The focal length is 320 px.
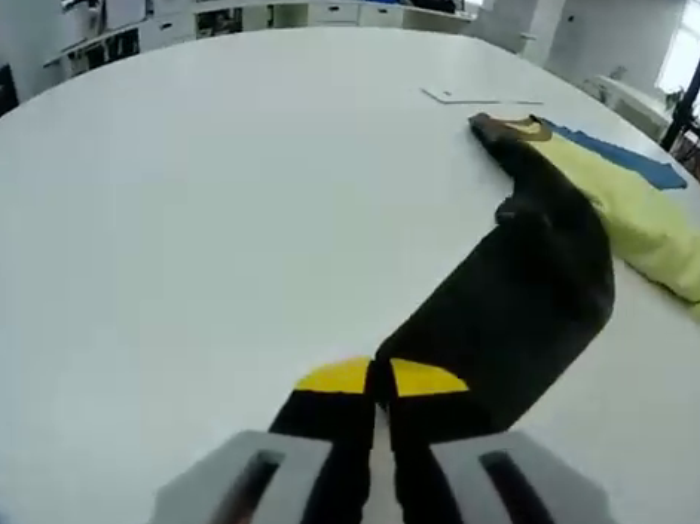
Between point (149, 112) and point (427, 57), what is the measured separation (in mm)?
565

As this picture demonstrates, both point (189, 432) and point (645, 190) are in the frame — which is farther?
point (645, 190)

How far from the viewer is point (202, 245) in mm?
192

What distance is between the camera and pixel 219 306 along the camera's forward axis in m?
0.166

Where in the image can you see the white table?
[155, 221]

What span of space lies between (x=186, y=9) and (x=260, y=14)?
2.695 meters

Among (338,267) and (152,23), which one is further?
(152,23)

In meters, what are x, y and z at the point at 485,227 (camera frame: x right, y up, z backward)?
(0.103, 0.025, -0.222)

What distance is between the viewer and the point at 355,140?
0.948 feet

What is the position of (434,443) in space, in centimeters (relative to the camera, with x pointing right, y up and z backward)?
(2.0, -4.6, -6.7)

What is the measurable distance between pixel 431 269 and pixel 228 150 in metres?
0.210

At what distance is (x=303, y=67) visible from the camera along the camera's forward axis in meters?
0.438

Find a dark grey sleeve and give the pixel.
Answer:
[526,296]

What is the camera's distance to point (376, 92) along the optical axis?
1.250 feet

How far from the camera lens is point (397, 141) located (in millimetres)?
294

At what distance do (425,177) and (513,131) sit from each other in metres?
0.173

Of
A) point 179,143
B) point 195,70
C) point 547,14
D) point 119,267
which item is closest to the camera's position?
point 119,267

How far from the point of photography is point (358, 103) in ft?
1.146

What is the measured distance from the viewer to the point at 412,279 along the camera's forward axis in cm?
18.8
